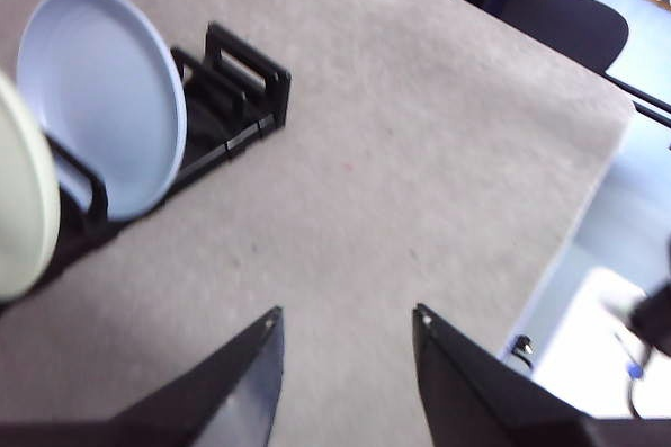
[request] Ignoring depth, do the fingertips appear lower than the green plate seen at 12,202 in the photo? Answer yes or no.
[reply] Yes
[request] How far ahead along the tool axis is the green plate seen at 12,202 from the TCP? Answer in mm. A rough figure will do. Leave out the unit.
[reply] 256
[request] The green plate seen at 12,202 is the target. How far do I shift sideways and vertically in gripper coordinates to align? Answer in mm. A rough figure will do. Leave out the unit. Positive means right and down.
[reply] [-256, 53]
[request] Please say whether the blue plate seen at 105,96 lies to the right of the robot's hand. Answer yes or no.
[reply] No
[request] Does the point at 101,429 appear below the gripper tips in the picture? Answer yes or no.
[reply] Yes
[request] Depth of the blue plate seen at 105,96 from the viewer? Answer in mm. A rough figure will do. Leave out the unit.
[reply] 456
